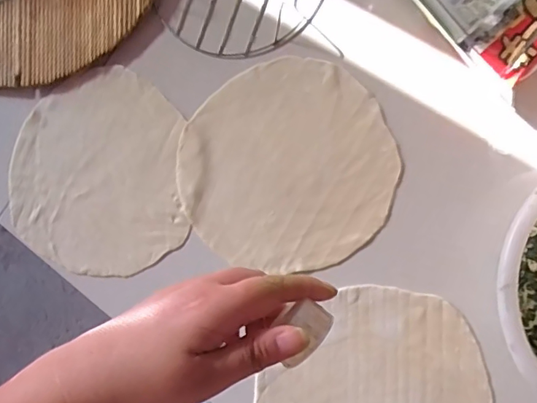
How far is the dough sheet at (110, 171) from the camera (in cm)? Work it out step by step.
Endpoints: (112, 67), (111, 277)
Real size: about 23.3 cm
Size in pixels = sqrt((112 - 111)^2 + (277 - 67)^2) = 210 px
Focal length: about 480 px
Depth = focal length * real size / size in pixels = 480 * 23.3 / 210 = 53.3 cm
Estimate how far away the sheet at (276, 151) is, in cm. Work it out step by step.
Endpoints: (176, 164), (402, 164)
Real size: about 23.2 cm
Size in pixels = 402 - 176 = 226 px
Depth = focal length * real size / size in pixels = 480 * 23.2 / 226 = 49.3 cm
